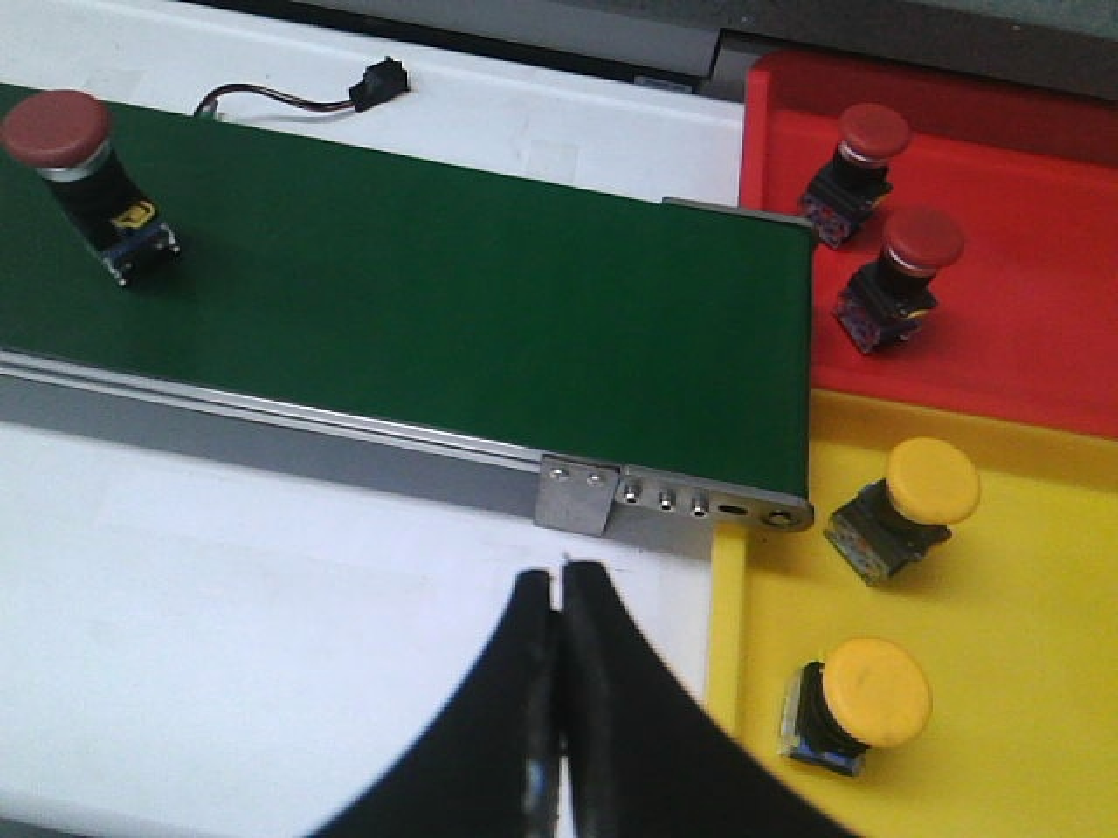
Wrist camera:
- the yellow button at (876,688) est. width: 36 millimetres
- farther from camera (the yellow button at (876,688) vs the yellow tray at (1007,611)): The yellow tray
